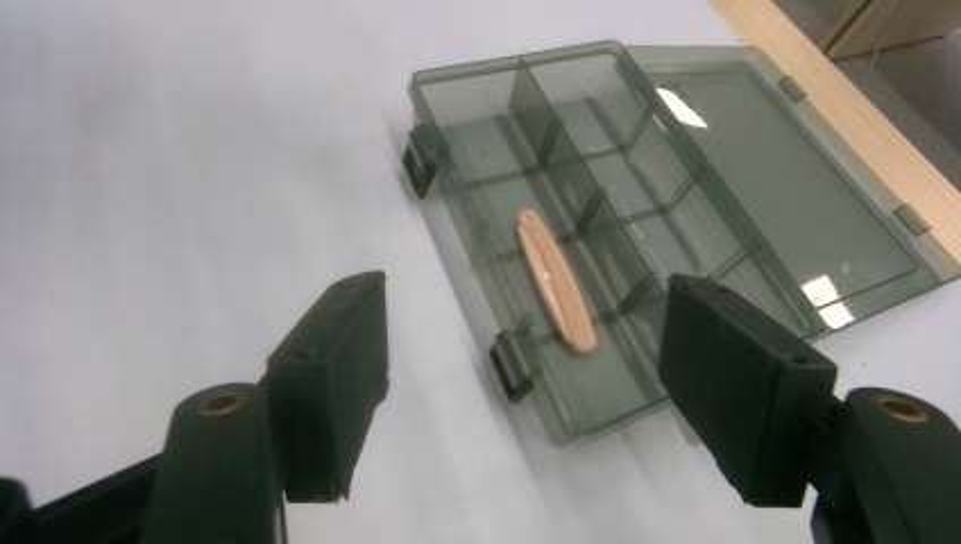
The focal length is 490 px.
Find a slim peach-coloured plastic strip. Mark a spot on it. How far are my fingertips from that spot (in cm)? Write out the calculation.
Where the fingertips would meet: pixel (518, 300), depth ≈ 11.2 cm
Slim peach-coloured plastic strip: pixel (558, 289), depth ≈ 24.1 cm
Ahead = object depth − fingertip depth = 24.1 − 11.2 = 12.9 cm
Right of the fingertips ≈ 3.0 cm
Down from the fingertips ≈ 0.2 cm
Straight-line distance = √(ahead² + right² + down²) = √(12.9² + 3.0² + 0.2²) = 13.2 cm
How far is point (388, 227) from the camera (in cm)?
25.6
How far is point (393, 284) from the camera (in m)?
0.242
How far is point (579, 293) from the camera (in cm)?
24.1
